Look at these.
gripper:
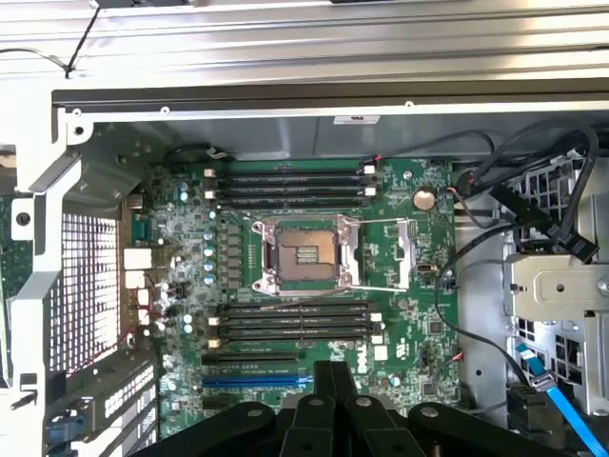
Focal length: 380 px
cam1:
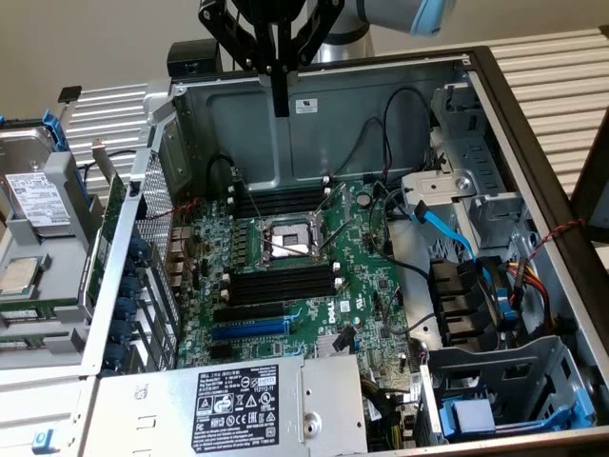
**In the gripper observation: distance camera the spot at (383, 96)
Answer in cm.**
Roughly 21.0 cm.

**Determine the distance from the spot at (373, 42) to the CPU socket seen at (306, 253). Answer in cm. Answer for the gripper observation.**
Roughly 22.5 cm.

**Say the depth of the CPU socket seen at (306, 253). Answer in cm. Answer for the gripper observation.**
Roughly 35.7 cm.

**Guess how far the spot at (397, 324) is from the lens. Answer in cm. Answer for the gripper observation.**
Roughly 35.6 cm.

